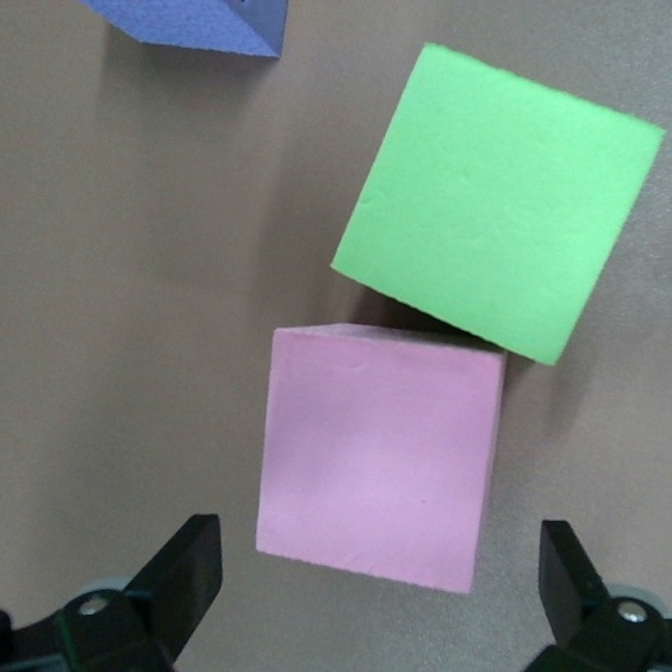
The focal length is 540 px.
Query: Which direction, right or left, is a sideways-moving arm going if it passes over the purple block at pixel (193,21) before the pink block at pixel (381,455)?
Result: right
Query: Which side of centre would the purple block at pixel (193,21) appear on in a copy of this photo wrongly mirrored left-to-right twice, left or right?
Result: left
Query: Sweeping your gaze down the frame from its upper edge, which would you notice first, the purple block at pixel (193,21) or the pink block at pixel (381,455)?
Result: the purple block
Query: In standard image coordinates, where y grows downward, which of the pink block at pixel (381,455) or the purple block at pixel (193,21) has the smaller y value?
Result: the purple block
